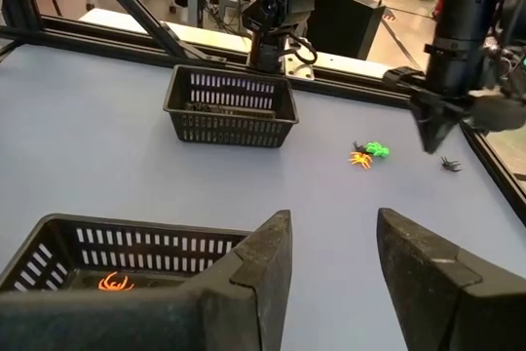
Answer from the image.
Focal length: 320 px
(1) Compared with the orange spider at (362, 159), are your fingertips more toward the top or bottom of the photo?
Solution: The fingertips are nearer the bottom of the photo than the orange spider at (362, 159).
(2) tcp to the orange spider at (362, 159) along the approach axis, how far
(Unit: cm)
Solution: 32.7 centimeters in the pointing direction.
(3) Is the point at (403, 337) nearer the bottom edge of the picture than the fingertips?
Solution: Yes.
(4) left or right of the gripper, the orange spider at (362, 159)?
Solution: Right, I think.
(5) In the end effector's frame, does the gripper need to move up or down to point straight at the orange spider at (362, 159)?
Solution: Move the gripper down.
